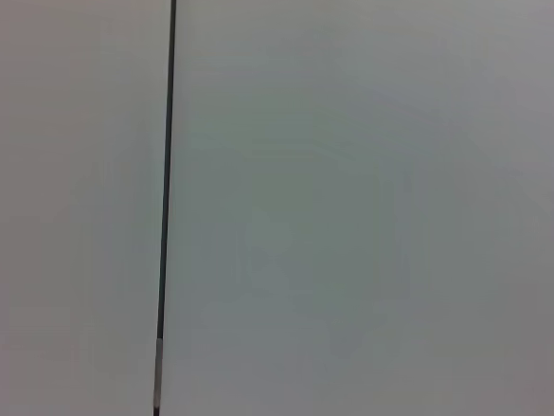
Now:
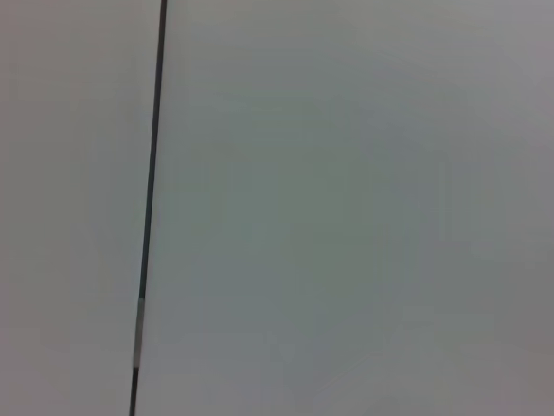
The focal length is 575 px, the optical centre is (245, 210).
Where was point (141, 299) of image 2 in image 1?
[162, 338]
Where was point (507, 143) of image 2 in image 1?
[511, 168]
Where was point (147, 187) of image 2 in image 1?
[163, 227]
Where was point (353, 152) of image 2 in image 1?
[362, 183]
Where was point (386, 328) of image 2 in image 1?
[404, 355]
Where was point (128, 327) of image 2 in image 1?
[150, 366]
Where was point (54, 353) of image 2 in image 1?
[79, 395]
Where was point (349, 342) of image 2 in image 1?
[368, 371]
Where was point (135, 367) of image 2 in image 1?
[156, 407]
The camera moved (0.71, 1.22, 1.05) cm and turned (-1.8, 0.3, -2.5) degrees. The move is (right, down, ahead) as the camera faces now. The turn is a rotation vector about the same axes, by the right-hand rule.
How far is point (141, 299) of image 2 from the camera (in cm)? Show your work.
Same point in image 1: (162, 338)
Lens distortion: small
Corrected for the turn = (162, 338) rotated by (1.8, -0.3, 2.5) degrees = (154, 315)
Parallax in y = 315 - 299 = 16 px
Pixels from centre = 315 - 210 = 105 px
Depth = (focal length · move down - pixels from centre · move ahead) / parallax = (575 · 1.22 - 105 · 1.05) / 16 = (701.5 - 110.25) / 16 = 591.25 / 16 = 37.0 cm
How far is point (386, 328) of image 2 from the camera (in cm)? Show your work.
Same point in image 1: (404, 355)
Lens distortion: small
Corrected for the turn = (404, 355) rotated by (1.8, -0.3, 2.5) degrees = (394, 342)
Parallax in y = 342 - 328 = 14 px
Pixels from centre = 342 - 210 = 132 px
Depth = (focal length · move down - pixels from centre · move ahead) / parallax = (575 · 1.22 - 132 · 1.05) / 14 = (701.5 - 138.6) / 14 = 562.9 / 14 = 40.2 cm
